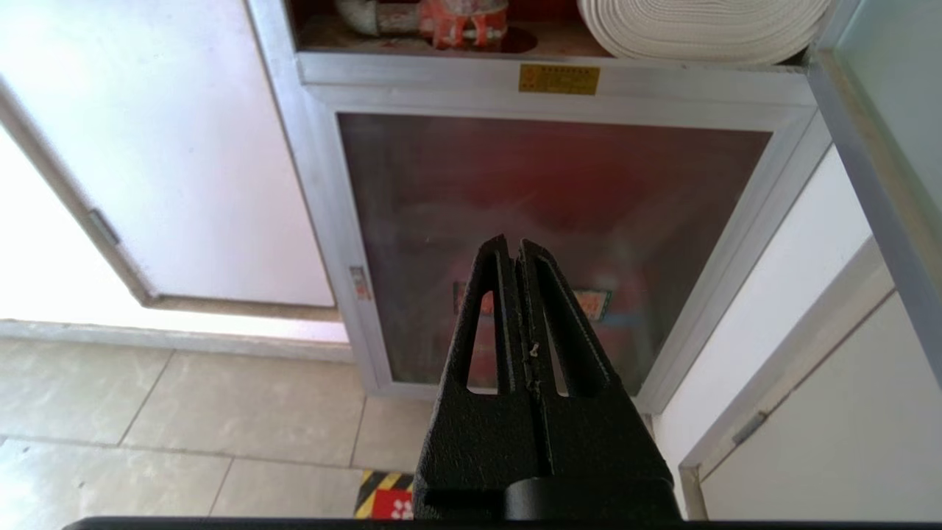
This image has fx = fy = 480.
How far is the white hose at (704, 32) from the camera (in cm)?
52.1
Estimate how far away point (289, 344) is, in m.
1.36
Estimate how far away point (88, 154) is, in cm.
97.3
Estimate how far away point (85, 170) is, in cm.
100.3
